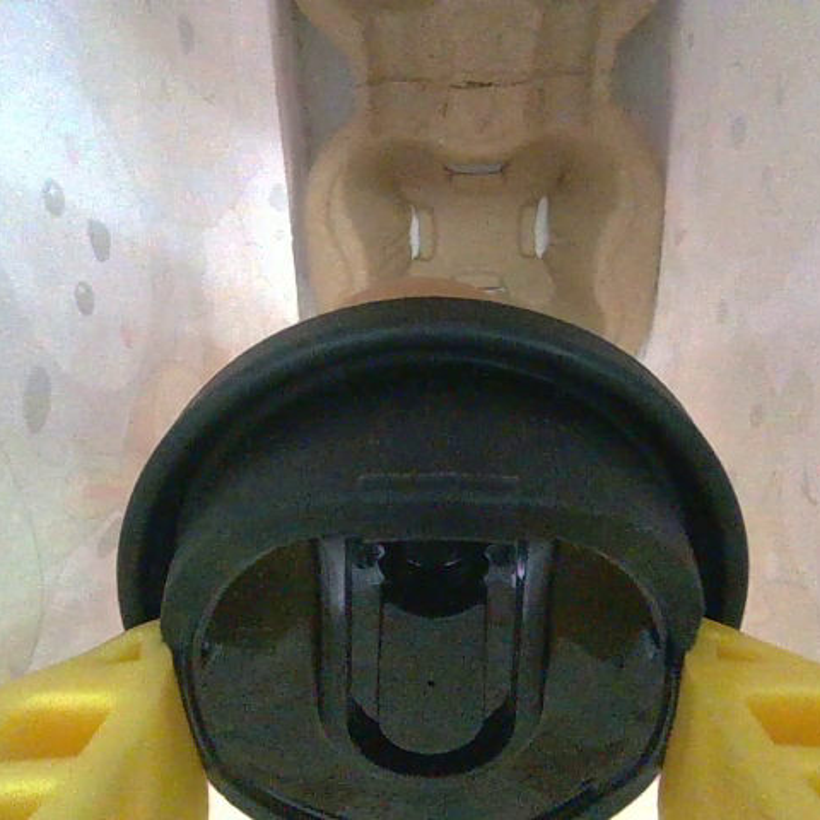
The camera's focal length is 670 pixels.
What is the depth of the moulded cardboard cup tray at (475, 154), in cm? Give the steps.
Physical size: about 10.0 cm
Edges: (308, 177), (661, 177)
Size in pixels = 661 - 308 = 353 px
Distance = focal length * physical size / size in pixels = 670 * 10.0 / 353 = 19.0 cm
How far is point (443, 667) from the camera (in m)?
0.08
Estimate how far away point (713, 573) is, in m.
0.09
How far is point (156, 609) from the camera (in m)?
0.09
